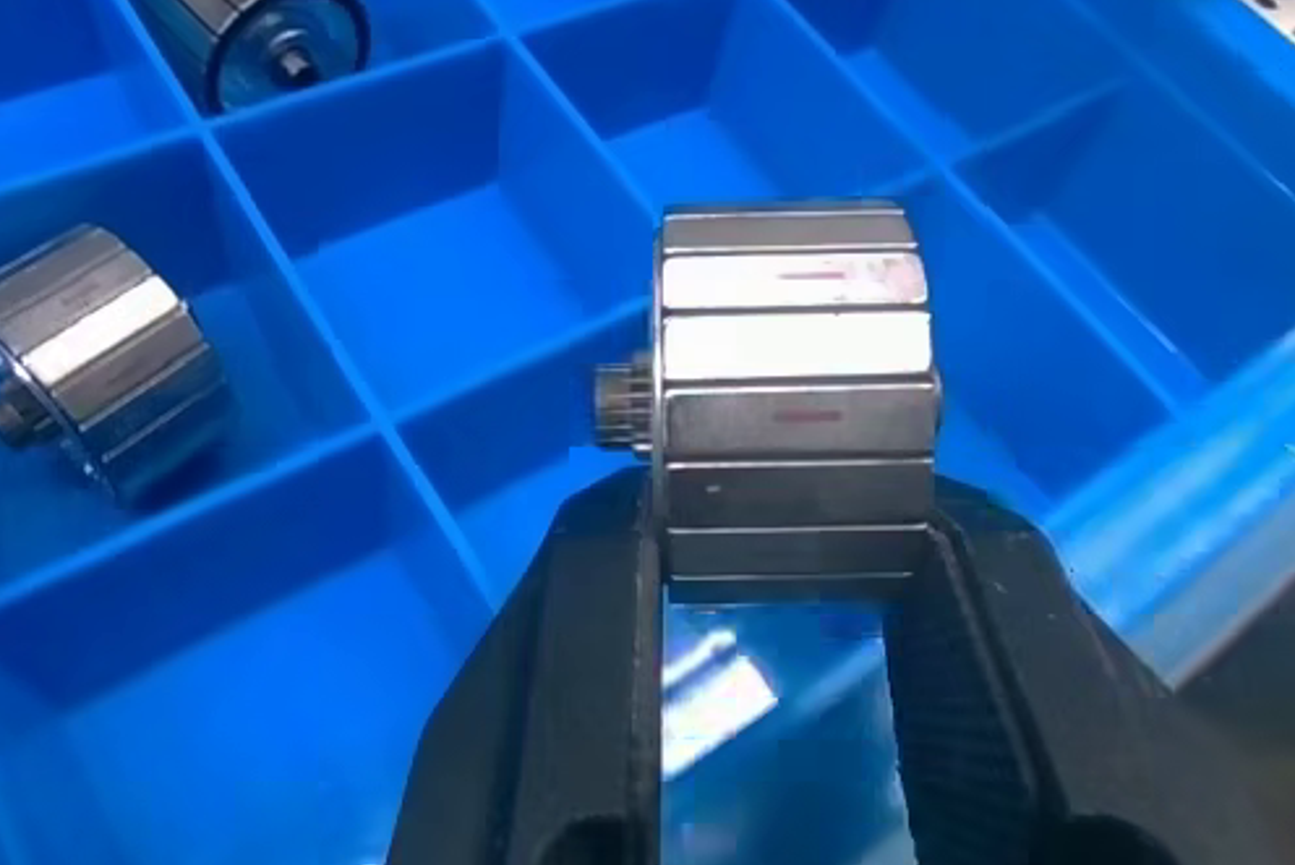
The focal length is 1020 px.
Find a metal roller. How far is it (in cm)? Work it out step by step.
Pixel: (784, 398)
Edges: (761, 208), (775, 600)
Size in the image = sqrt((775 - 761)^2 + (600 - 208)^2) = 392 px
Physical size ≈ 3.5 cm
Distance = focal length * physical size / size in the image = 1020 * 3.5 / 392 = 9.1 cm
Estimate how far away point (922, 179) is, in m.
0.169
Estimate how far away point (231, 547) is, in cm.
13.2
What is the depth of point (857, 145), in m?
0.183
